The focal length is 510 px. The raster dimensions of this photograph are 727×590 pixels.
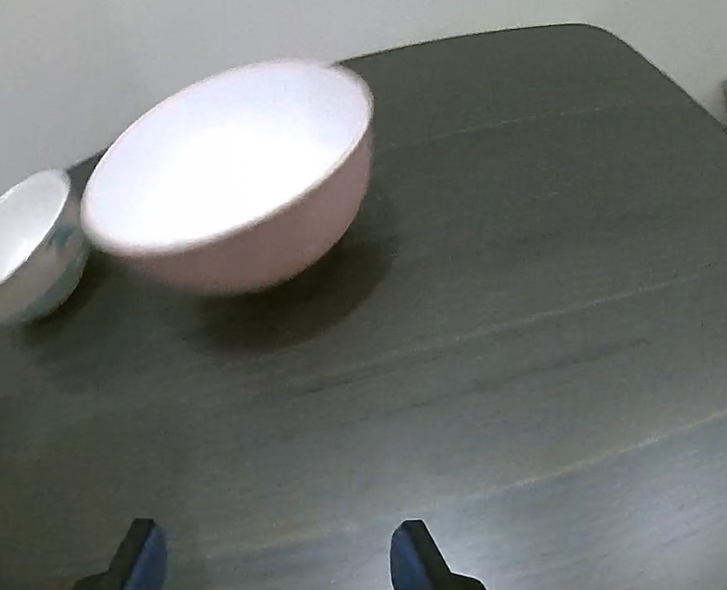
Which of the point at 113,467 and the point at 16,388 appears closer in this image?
the point at 113,467

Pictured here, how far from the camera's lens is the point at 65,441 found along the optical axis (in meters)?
0.239

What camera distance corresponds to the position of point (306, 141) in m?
0.290

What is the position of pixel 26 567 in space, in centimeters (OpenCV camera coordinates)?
(-17.6, 13.8, 19.5)

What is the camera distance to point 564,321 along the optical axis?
238 millimetres

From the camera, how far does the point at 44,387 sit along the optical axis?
26.7cm

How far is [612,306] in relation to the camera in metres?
0.239

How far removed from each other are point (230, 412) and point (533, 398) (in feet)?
0.467

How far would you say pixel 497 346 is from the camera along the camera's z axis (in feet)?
0.769

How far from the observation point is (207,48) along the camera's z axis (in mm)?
406

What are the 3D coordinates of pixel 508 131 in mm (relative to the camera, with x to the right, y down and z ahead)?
(104, -118, 337)

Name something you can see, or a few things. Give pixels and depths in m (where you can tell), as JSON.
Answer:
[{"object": "small bowl", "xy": [15, 249]}, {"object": "pink bowl", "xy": [233, 196], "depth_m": 0.300}]

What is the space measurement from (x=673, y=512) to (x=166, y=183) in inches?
12.46

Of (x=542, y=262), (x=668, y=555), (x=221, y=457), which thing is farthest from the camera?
(x=542, y=262)

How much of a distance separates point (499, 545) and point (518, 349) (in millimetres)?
91

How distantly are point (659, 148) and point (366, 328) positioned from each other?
0.258 m

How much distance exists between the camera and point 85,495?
216 millimetres

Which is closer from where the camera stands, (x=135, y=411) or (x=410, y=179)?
(x=135, y=411)
